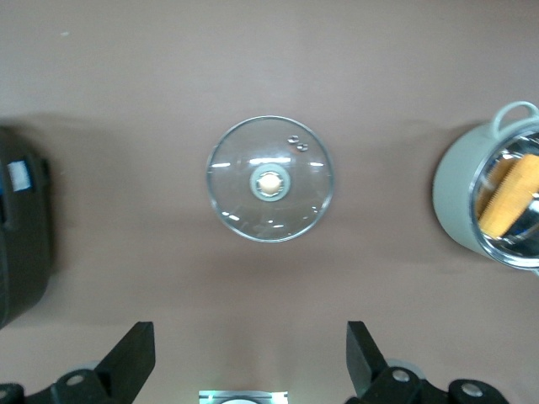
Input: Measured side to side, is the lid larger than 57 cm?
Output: no
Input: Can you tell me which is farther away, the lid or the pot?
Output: the lid
